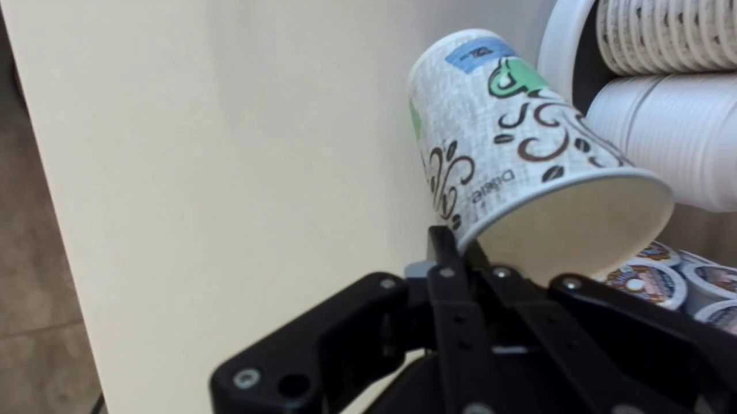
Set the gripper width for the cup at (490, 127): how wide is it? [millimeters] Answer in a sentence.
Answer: In reality, the cup at (490, 127) is 65 mm wide.
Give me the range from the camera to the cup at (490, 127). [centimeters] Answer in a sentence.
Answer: The distance between the lens and the cup at (490, 127) is 15.6 cm.
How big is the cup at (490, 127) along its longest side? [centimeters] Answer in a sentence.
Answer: The overall length of the cup at (490, 127) works out to 12.6 cm.
